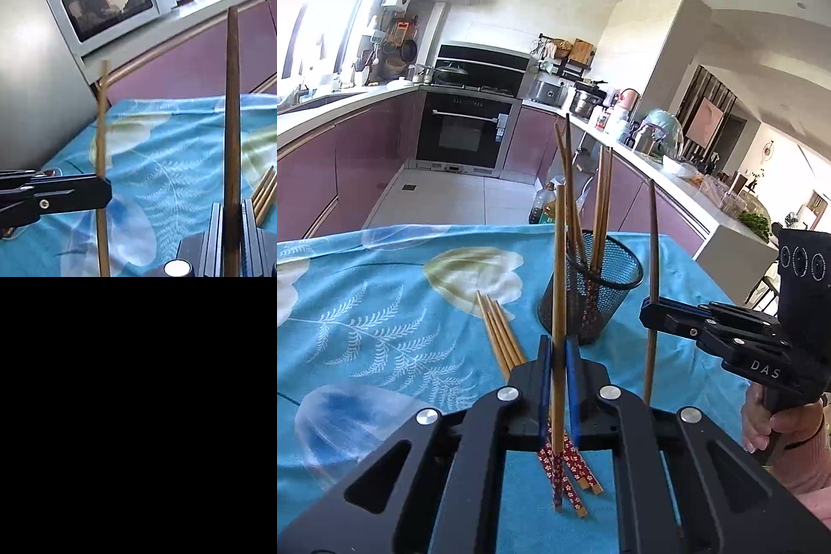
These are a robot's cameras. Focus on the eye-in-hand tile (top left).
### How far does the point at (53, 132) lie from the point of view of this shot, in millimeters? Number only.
645

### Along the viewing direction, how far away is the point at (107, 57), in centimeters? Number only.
80

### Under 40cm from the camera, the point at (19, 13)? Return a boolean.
False

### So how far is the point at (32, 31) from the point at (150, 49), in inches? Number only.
15

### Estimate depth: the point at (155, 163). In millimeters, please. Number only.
396

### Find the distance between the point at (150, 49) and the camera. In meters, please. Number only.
0.84

